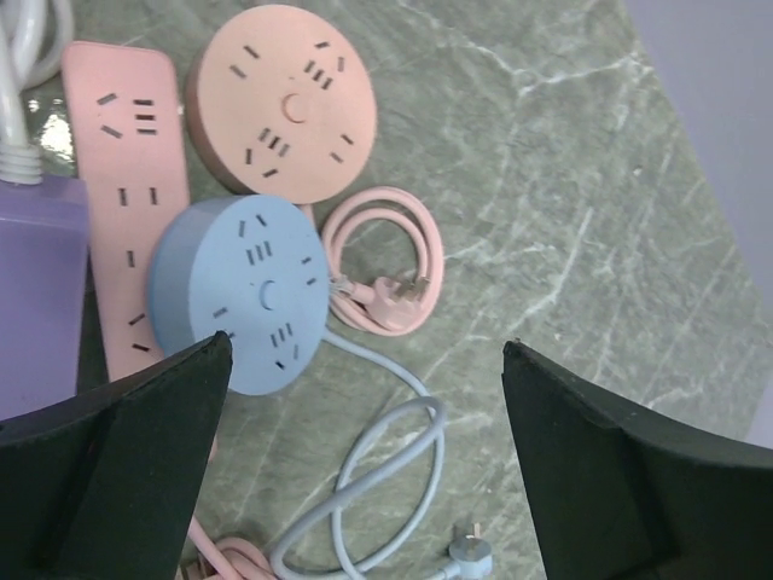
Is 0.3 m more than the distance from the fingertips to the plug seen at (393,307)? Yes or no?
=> yes
